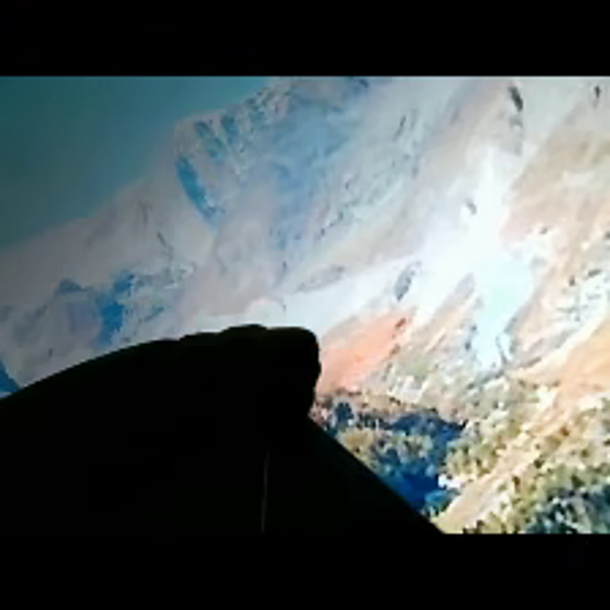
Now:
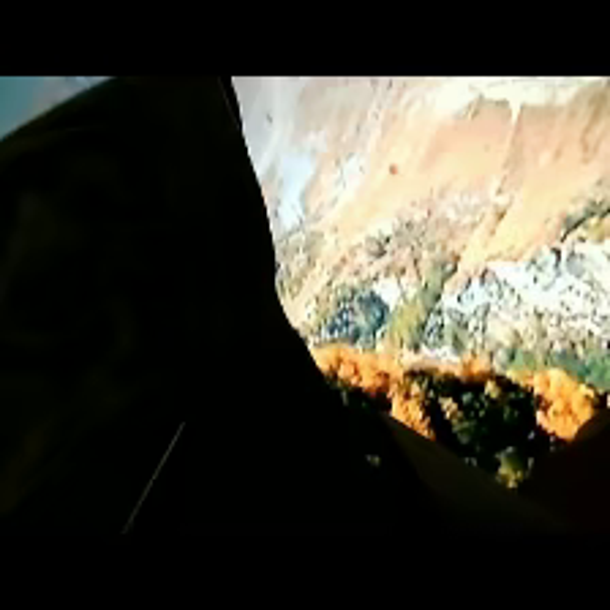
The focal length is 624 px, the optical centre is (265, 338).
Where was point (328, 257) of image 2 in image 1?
[540, 422]
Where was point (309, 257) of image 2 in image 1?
[511, 417]
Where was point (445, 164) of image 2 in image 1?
out of view
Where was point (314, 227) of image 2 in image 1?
[524, 374]
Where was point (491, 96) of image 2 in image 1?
out of view
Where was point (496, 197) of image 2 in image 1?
out of view
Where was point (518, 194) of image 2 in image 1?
out of view
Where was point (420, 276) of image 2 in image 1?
out of view
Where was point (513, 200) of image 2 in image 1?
out of view
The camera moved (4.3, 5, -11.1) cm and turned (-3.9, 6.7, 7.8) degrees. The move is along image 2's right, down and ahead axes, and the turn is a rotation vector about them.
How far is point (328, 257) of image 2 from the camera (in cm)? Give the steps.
Match in image 1: (540, 422)
Lens distortion: small
Without the rotation = (540, 422) rotated by (3.9, -6.7, -7.8) degrees = (461, 345)
Shift in x = 461 - 328 = 133 px
Pixels from centre = 461 - 265 = 196 px
Depth = (focal length * move right - pixels from centre * move ahead) / shift = (624 * 4.3 - 196 * (-11.1)) / 133 = (2683.2 - (-2175.6)) / 133 = 4858.8 / 133 = 36.5 cm
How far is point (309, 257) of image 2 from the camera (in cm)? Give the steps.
Match in image 1: (511, 417)
Lens distortion: small
Without the rotation = (511, 417) rotated by (3.9, -6.7, -7.8) degrees = (434, 344)
Shift in x = 434 - 309 = 125 px
Pixels from centre = 434 - 265 = 169 px
Depth = (focal length * move right - pixels from centre * move ahead) / shift = (624 * 4.3 - 169 * (-11.1)) / 125 = (2683.2 - (-1875.9)) / 125 = 4559.1 / 125 = 36.5 cm
